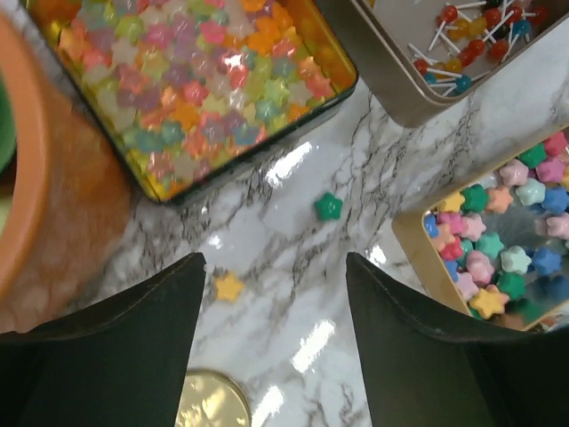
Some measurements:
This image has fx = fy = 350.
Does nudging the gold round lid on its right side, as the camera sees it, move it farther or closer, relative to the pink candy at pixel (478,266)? farther
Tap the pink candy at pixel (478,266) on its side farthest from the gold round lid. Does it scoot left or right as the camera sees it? left
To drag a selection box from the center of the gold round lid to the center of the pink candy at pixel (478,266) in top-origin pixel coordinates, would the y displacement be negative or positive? negative
